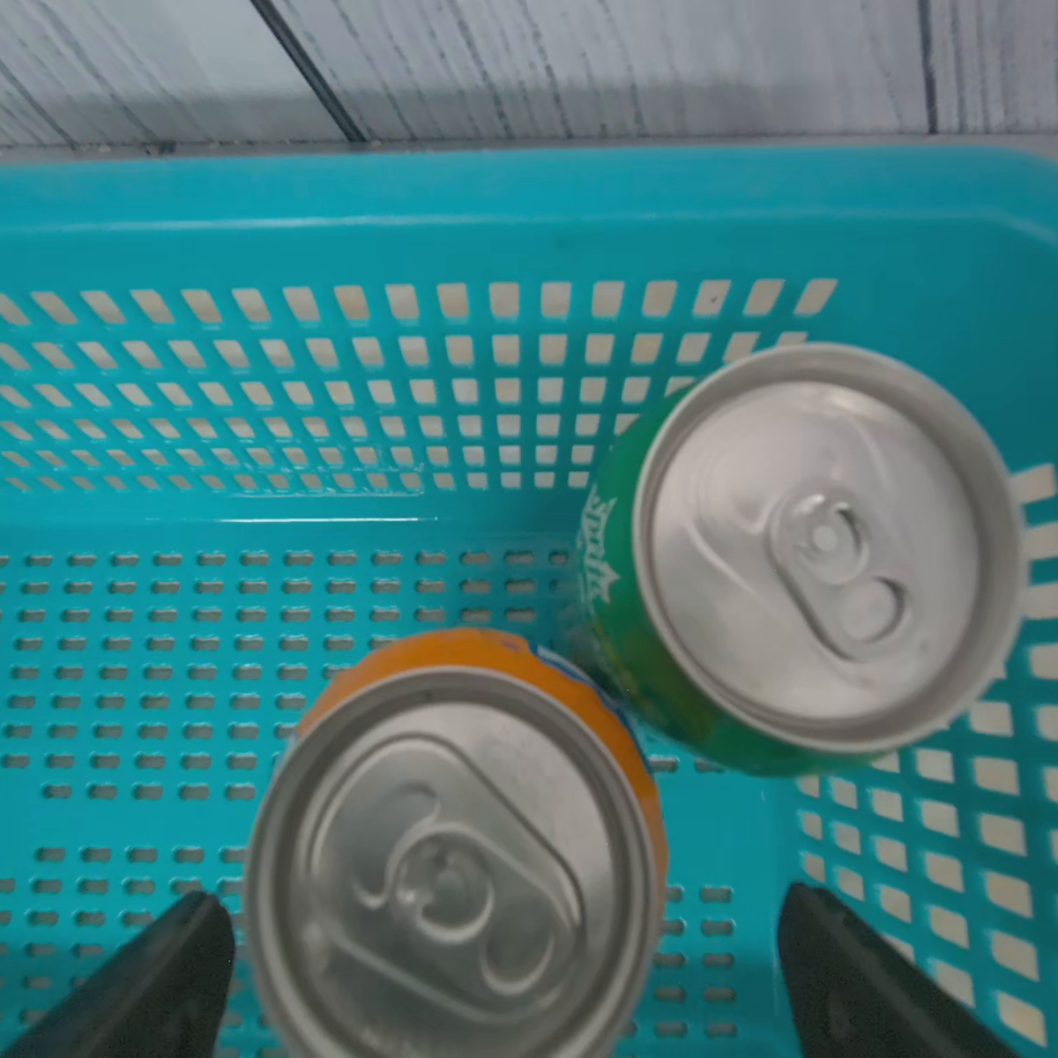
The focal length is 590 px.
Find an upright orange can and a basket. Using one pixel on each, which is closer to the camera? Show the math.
Upright orange can: pixel (451, 852), depth ≈ 7.9 cm
Basket: pixel (406, 210), depth ≈ 11.3 cm
Depths: 7.9 < 11.3
Closer: upright orange can
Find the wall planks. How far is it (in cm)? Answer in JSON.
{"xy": [588, 64], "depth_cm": 19.9}
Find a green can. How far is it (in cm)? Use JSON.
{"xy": [808, 549], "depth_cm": 8.5}
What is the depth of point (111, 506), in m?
0.202
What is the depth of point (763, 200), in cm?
11.1
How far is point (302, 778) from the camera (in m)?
0.084
